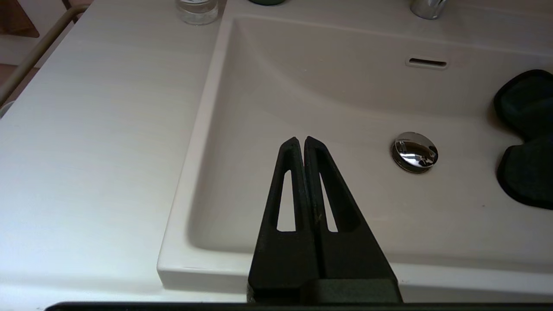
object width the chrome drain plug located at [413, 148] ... 6.6 centimeters.
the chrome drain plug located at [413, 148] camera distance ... 43.1 centimeters.
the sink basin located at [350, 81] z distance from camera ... 44.2 centimeters.
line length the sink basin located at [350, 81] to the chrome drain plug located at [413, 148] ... 14.3 centimeters.
